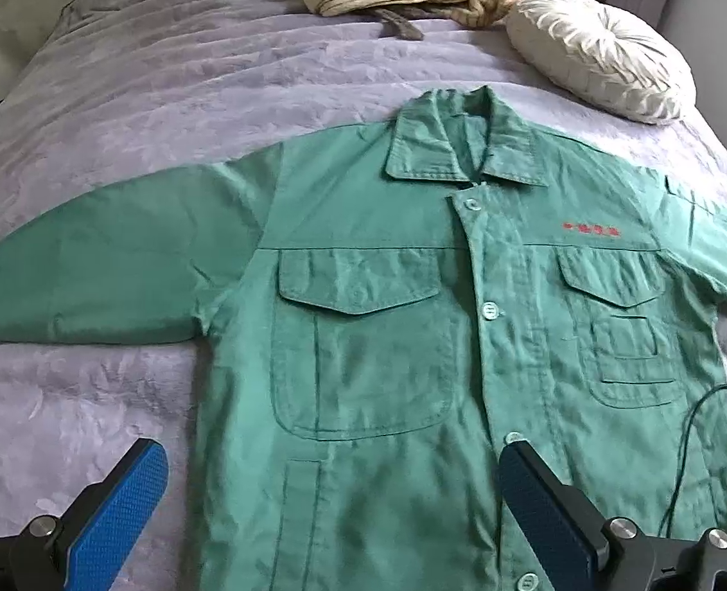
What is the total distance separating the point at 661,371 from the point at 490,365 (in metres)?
0.159

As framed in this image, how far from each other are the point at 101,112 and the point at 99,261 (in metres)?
0.301

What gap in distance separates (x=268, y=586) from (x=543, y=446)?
0.644 ft

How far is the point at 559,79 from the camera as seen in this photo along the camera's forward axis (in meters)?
0.454

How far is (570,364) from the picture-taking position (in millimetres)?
256

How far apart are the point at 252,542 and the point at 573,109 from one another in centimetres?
57.9

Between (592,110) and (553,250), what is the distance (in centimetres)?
30.6

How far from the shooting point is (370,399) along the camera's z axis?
0.251 m

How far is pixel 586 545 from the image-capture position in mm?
61

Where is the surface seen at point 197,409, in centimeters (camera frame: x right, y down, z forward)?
(-12.1, 8.2, 26.3)

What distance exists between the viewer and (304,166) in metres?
0.347

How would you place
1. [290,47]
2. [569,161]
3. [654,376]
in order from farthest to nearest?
[290,47]
[569,161]
[654,376]

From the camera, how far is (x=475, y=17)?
0.540 meters

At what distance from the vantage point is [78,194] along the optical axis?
36.7 cm

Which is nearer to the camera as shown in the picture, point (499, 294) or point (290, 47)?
point (499, 294)

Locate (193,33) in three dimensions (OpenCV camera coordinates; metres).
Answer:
(-0.277, -0.463, 0.530)

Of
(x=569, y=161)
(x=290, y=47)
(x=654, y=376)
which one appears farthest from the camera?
(x=290, y=47)

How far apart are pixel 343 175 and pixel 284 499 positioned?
26.4 centimetres

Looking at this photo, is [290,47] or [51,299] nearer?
[51,299]

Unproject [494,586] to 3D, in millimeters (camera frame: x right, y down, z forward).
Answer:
(83, 171, 181)

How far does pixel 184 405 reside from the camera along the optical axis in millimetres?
265

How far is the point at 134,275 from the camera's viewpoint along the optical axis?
0.311 m
